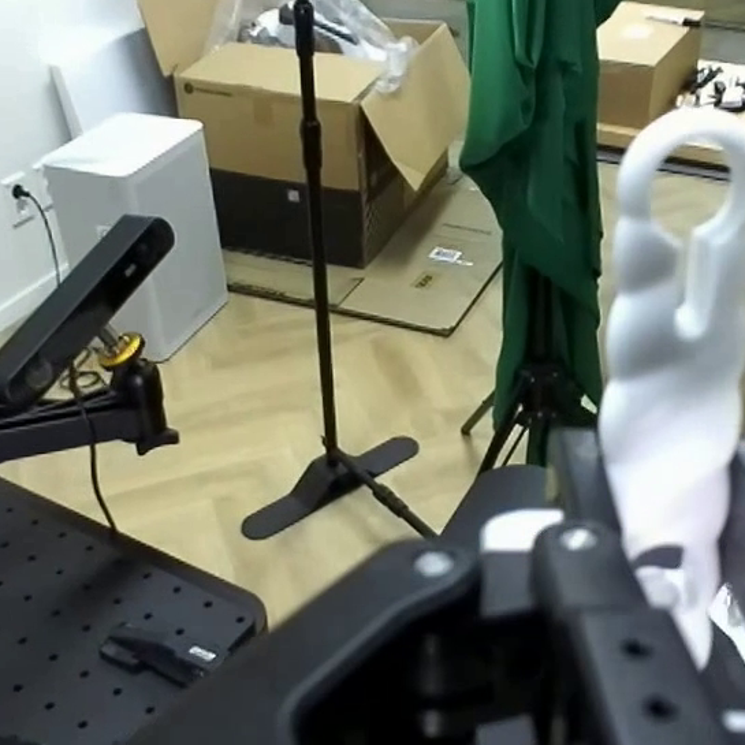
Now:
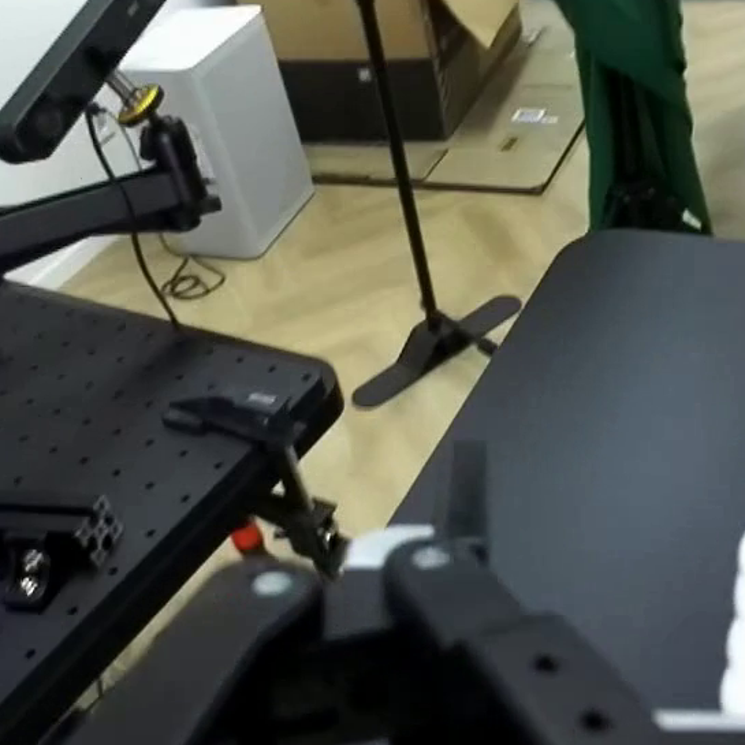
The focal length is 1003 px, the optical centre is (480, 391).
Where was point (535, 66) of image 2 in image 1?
[457, 205]
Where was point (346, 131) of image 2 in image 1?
[267, 245]
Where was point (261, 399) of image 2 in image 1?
[201, 655]
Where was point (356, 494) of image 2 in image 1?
hidden
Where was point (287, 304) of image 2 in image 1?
[188, 415]
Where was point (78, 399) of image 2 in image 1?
[15, 614]
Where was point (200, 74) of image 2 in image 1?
[135, 182]
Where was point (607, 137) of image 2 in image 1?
[522, 322]
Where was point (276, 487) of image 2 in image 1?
hidden
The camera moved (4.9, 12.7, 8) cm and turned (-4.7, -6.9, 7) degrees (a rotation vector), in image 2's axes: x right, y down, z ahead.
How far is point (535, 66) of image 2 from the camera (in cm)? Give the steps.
Match in image 1: (457, 205)
Lens distortion: small
Corrected for the turn = (457, 205) rotated by (4.7, 6.9, -7) degrees = (550, 115)
Disparity in y = 115 - 66 = 49 px
Pixels from centre = 115 - 391 = -276 px
Depth = (focal length · move down - pixels from centre · move ahead) / disparity = (1003 · 12.7 - (-276) · 8) / 49 = (12738.1 - (-2208)) / 49 = 14946.1 / 49 = 305.0 cm
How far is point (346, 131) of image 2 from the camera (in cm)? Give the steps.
Match in image 1: (267, 245)
Lens distortion: small
Corrected for the turn = (267, 245) rotated by (4.7, 6.9, -7) degrees = (367, 183)
Disparity in y = 183 - 131 = 52 px
Pixels from centre = 183 - 391 = -208 px
Depth = (focal length · move down - pixels from centre · move ahead) / disparity = (1003 · 12.7 - (-208) · 8) / 52 = (12738.1 - (-1664)) / 52 = 14402.1 / 52 = 277.0 cm
